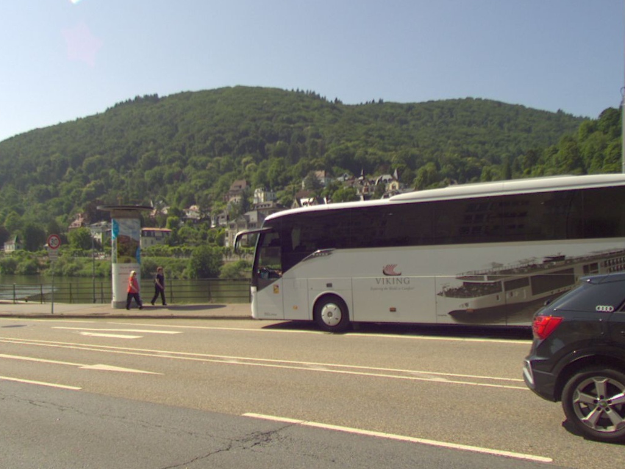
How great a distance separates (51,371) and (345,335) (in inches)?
341

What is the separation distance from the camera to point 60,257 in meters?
24.1

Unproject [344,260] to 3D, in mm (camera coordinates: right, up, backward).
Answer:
(837, -681, -16611)

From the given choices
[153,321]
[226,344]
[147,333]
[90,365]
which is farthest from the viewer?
[153,321]

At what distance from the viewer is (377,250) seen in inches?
636

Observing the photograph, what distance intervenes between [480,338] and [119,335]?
9.64 meters

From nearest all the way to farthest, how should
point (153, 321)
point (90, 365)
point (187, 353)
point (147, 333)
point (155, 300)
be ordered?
1. point (90, 365)
2. point (187, 353)
3. point (147, 333)
4. point (153, 321)
5. point (155, 300)

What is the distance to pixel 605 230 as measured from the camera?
45.3ft

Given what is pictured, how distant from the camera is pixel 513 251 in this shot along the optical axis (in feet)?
48.1

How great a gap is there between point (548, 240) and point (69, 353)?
10.9 m

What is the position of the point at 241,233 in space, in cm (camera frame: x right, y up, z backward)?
(-213, 1, -1797)

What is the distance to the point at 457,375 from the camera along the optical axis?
937 cm

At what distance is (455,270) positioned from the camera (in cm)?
1524

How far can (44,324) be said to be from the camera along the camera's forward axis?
21.8 meters

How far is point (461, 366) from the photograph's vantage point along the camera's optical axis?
1039cm

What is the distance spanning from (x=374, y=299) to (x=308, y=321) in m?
2.04

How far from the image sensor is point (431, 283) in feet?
50.9

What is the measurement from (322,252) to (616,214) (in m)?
7.05

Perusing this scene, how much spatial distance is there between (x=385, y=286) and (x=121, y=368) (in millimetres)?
7910

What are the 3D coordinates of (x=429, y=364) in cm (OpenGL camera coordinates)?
(201, -219, -1066)

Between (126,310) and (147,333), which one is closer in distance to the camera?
(147,333)

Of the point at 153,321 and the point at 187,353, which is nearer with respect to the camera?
the point at 187,353

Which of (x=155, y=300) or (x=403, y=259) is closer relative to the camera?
(x=403, y=259)
